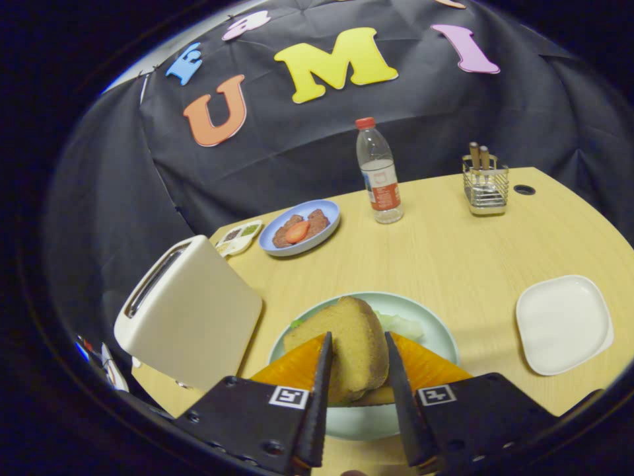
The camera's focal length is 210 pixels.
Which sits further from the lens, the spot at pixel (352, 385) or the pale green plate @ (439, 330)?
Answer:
pale green plate @ (439, 330)
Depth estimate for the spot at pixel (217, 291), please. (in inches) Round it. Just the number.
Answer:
10
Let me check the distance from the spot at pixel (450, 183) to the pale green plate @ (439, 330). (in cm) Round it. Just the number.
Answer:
47
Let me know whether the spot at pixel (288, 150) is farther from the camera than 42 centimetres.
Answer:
Yes
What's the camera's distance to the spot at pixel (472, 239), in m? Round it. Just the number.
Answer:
0.28
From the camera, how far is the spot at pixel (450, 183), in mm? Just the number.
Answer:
466
